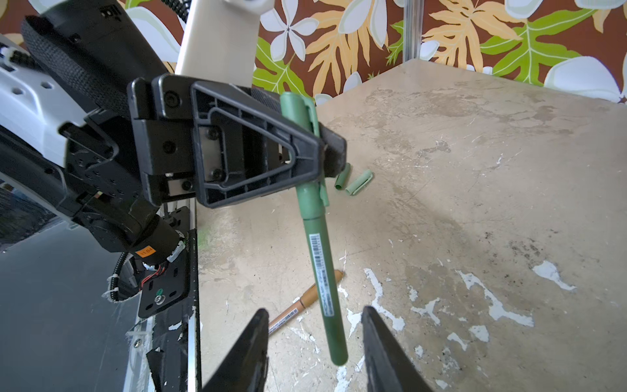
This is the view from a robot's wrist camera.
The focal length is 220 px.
point [448, 77] camera depth: 54.3 cm.
larger camera distance point [324, 226] or point [381, 271]: Point [381, 271].
point [199, 255] z distance from camera: 37.2 cm.
farther item, point [351, 59] vs point [236, 116]: Point [351, 59].
point [125, 225] distance from lens: 28.7 cm.
